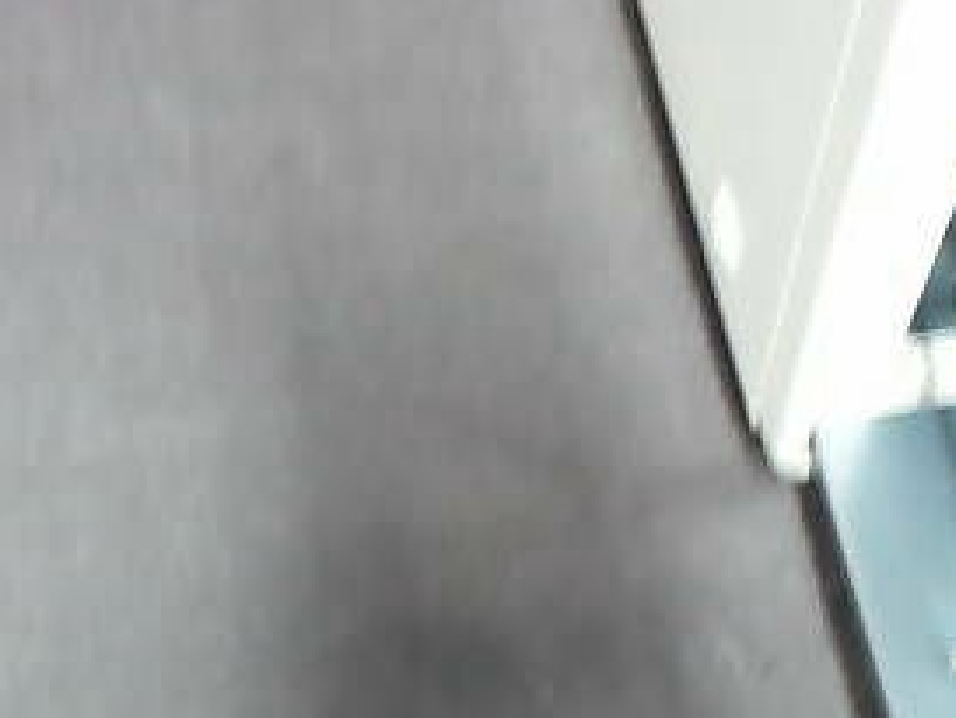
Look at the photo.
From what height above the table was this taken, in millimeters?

333mm

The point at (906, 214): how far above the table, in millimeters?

114mm

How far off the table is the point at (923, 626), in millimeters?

42mm

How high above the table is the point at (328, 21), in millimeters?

0mm

